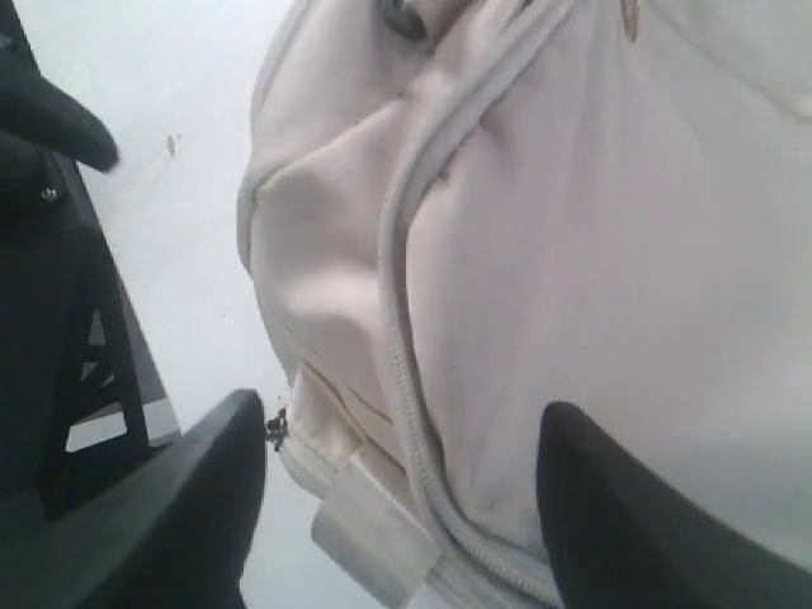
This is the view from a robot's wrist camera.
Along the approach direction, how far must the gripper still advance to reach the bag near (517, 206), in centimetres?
Estimated 11.1 cm.

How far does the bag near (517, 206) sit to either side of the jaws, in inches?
Should be 1.6 in right.

